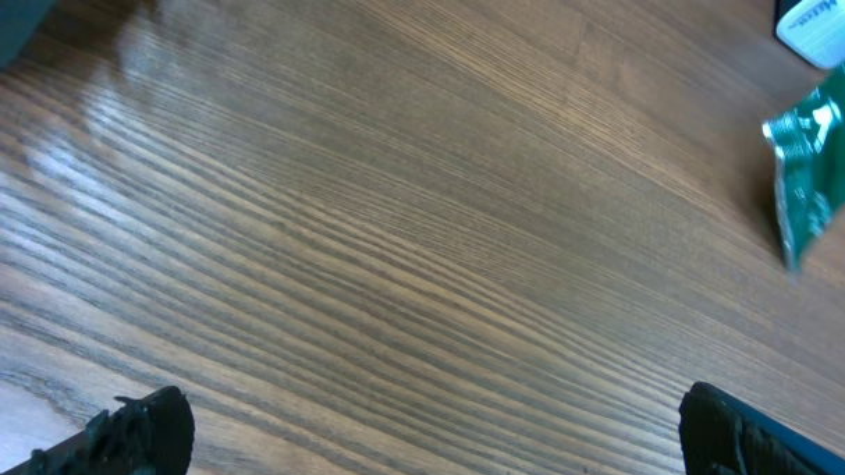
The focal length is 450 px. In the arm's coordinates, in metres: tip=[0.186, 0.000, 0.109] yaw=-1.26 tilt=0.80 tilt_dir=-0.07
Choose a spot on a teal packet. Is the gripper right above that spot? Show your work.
Teal packet: at (827, 137)
Where the gripper would land: (343, 390)
Gap right in the picture ≈ 0.344 m
Gap up in the picture ≈ 0.186 m
Picture right, in the arm's axes = (cos(yaw), sin(yaw)) = (cos(-1.26), sin(-1.26)) = (0.306, -0.952)
Picture up, in the arm's axes = (-sin(yaw), cos(yaw)) = (0.952, 0.306)
Move = gap right × picture right + gap up × picture up = 0.344 × (0.306, -0.952) + 0.186 × (0.952, 0.306) = (0.282, -0.271) m
Goal = tip + move = (0.186, 0.000) + (0.282, -0.271) = (0.468, -0.271) m
Length of the move = √(0.282² + (-0.271)²) = 0.391 m
Lined up (within 0.02 m)? 0.391 ≥ 0.02, so no
